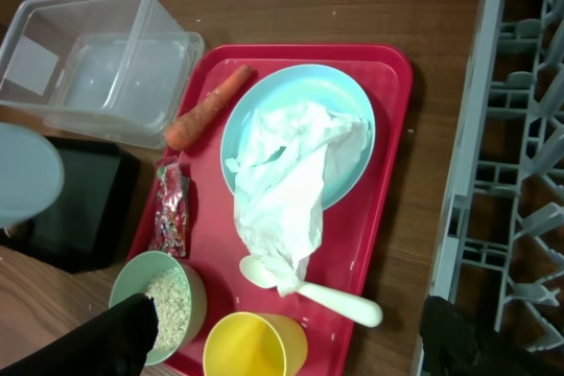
<question>What's the move from fingertips to the cup at (255, 343), per gripper axis, in centimetres? Format: JSON Count right and up and forward as positive.</question>
<answer>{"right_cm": -3.1, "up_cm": -20.8, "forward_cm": 16.8}</answer>
